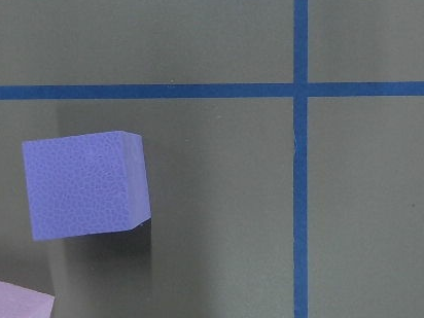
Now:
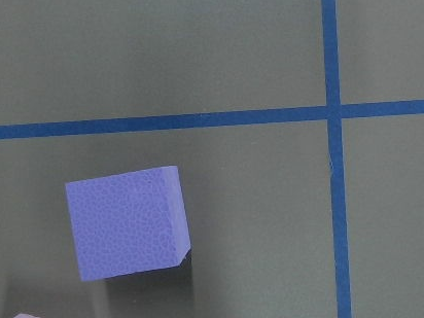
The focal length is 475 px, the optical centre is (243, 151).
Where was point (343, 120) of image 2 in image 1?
[309, 99]
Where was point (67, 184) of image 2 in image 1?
[24, 143]
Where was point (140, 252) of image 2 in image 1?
[93, 214]
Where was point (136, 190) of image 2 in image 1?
[92, 153]
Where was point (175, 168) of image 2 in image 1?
[139, 136]
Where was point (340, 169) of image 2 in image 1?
[303, 147]
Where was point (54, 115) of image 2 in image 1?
[21, 79]
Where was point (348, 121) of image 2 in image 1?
[313, 100]
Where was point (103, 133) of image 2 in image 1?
[70, 99]
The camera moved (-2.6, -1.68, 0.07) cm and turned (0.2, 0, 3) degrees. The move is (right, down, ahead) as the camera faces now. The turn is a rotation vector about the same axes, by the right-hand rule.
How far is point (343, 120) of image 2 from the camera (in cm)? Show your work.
Same point in image 1: (309, 99)
Lens distortion: small
With the camera's turn undone = (309, 99) rotated by (-0.2, 0, -3) degrees = (306, 97)
Shift in x = 306 − 343 = -37 px
Pixels from centre = 306 − 243 = 63 px
Depth = (focal length × move right − pixels from centre × move ahead) / shift = (475 × (-2.6) − 63 × 0.07) / (-37) = (-1235 − 4.41) / (-37) = -1239.41 / (-37) = 33.5 cm
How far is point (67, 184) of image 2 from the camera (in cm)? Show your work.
Same point in image 1: (24, 143)
Lens distortion: small
With the camera's turn undone = (24, 143) rotated by (-0.2, 0, -3) degrees = (24, 156)
Shift in x = 24 − 67 = -43 px
Pixels from centre = 24 − 243 = -219 px
Depth = (focal length × move right − pixels from centre × move ahead) / shift = (475 × (-2.6) − (-219) × 0.07) / (-43) = (-1235 − (-15.33)) / (-43) = -1219.67 / (-43) = 28.4 cm
